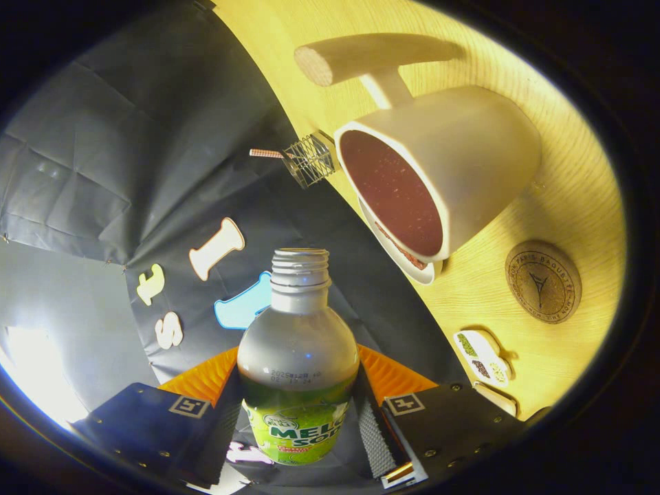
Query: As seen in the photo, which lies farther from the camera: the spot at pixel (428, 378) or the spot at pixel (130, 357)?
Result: the spot at pixel (130, 357)
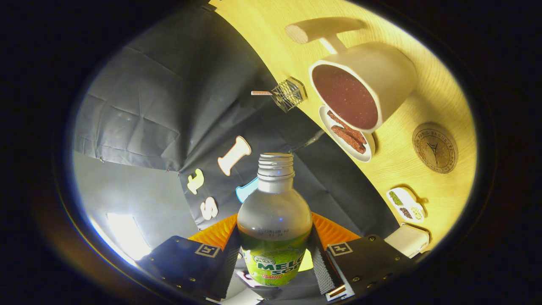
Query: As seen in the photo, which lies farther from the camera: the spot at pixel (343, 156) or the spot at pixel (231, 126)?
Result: the spot at pixel (231, 126)
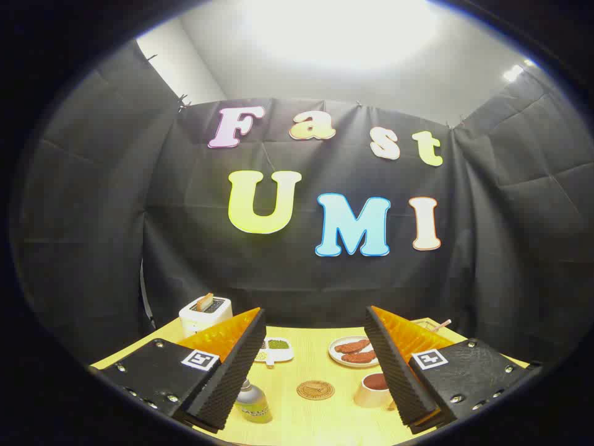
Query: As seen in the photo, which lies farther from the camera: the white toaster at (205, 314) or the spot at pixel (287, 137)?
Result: the spot at pixel (287, 137)
